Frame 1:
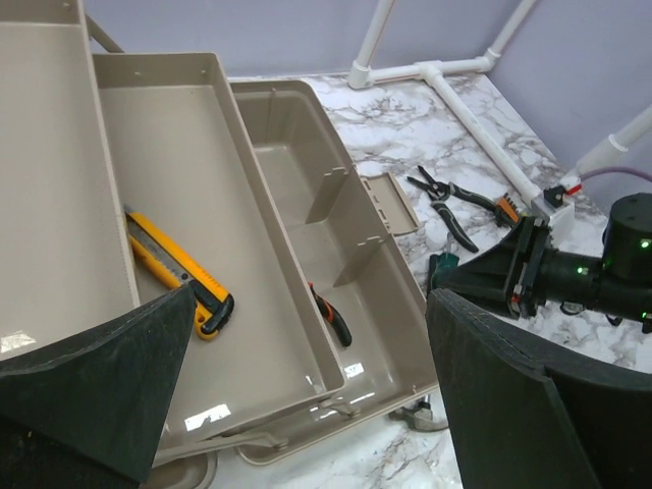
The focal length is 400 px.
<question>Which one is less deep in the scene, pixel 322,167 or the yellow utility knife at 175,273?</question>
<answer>The yellow utility knife at 175,273</answer>
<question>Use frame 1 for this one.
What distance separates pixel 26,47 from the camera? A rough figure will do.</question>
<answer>329 millimeters</answer>
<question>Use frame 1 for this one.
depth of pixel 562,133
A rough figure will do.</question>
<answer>827 millimeters</answer>
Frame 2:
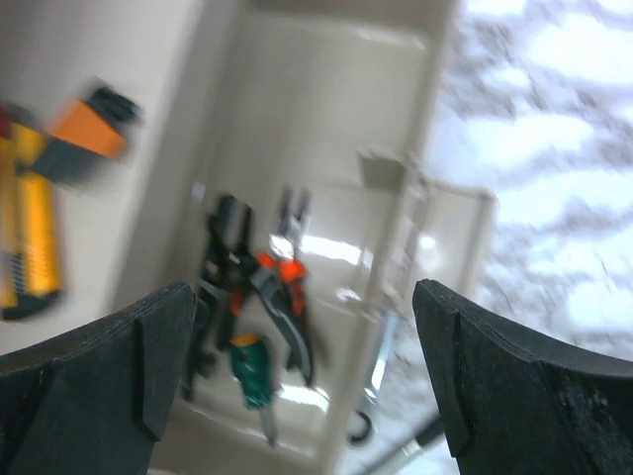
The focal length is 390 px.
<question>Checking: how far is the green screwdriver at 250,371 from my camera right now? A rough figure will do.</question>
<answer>322 millimeters</answer>
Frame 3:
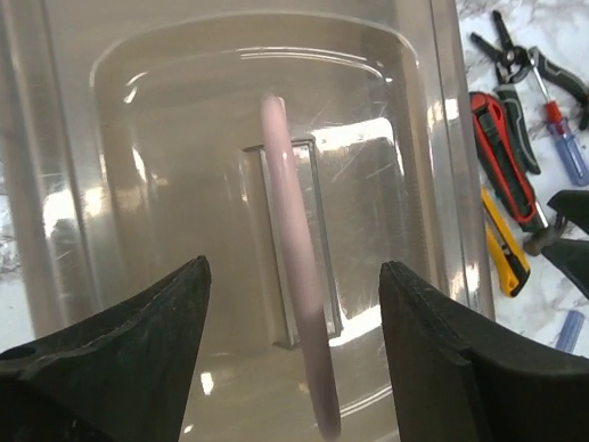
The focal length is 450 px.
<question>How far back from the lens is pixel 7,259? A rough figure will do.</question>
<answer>335 millimeters</answer>
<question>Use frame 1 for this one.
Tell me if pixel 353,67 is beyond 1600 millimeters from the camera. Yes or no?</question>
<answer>No</answer>
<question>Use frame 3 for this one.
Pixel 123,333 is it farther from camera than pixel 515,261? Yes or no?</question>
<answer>No</answer>
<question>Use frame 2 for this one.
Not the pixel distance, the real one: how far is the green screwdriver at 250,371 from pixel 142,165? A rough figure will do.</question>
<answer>182 millimeters</answer>
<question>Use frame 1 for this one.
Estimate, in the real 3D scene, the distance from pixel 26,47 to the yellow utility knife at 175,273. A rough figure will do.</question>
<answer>227 millimeters</answer>
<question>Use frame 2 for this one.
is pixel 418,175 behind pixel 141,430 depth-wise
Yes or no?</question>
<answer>Yes</answer>
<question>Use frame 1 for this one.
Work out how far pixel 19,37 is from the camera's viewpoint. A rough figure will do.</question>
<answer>332 millimeters</answer>
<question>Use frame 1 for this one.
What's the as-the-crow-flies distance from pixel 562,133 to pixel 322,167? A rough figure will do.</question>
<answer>592 millimeters</answer>
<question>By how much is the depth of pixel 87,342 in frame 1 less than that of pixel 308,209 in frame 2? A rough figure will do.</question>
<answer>263 millimeters</answer>
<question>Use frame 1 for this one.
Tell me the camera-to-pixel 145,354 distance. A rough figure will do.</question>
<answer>110 millimeters</answer>
